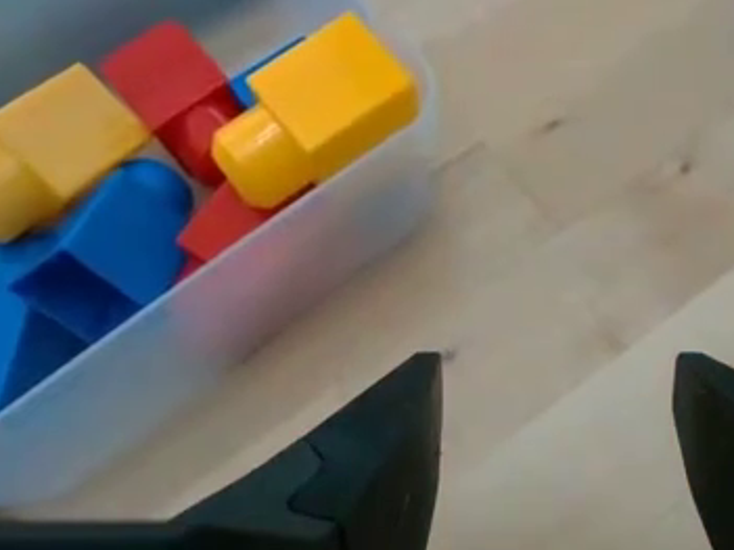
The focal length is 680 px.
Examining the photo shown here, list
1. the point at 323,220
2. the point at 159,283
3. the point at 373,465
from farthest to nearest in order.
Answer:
1. the point at 159,283
2. the point at 323,220
3. the point at 373,465

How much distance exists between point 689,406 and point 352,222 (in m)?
0.130

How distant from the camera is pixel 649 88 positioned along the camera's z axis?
0.814 ft

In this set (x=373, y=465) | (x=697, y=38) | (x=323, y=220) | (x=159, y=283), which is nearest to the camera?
(x=373, y=465)

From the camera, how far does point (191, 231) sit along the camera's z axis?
0.722 ft

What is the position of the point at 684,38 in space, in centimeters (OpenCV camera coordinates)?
(12.7, -9.6, 25.4)

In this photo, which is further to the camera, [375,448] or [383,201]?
[383,201]

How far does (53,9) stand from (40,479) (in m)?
0.147

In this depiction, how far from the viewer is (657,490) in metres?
0.195

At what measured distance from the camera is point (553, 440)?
207 millimetres

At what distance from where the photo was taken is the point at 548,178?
0.794 ft

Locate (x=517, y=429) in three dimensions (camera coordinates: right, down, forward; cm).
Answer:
(4.8, 4.9, 21.1)

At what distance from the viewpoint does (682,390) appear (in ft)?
0.308

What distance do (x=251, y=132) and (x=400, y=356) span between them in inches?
3.35

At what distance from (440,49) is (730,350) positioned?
6.33 inches

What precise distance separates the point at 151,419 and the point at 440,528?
97 mm

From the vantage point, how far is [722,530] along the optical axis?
0.080 meters

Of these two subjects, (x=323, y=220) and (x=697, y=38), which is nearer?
(x=323, y=220)

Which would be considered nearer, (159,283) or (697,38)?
(159,283)

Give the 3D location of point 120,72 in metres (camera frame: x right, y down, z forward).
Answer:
(-0.081, -0.068, 0.244)

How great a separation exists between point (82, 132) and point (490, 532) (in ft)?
0.581

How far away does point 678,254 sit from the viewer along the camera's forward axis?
0.222 m

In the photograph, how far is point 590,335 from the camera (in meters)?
0.217
